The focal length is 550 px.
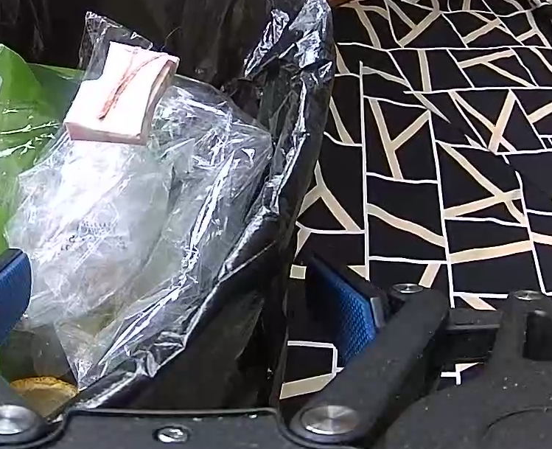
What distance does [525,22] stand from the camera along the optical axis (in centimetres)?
62.3

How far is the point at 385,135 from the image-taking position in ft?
1.498

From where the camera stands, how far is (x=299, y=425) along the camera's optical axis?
7.6 centimetres

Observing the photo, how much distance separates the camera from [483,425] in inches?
2.92

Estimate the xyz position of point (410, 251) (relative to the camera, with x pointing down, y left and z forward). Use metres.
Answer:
(0.018, -0.089, 0.390)

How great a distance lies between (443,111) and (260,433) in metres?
0.451

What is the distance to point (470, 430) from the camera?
0.241 ft

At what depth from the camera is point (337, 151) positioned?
0.436m

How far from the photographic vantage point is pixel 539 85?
1.775ft

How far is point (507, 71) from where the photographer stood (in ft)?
1.794

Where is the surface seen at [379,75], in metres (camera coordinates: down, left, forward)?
(-0.125, -0.091, 0.500)

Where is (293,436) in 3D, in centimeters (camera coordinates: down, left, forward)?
(2.7, -0.3, 7.4)

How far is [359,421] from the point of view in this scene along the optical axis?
0.249 feet
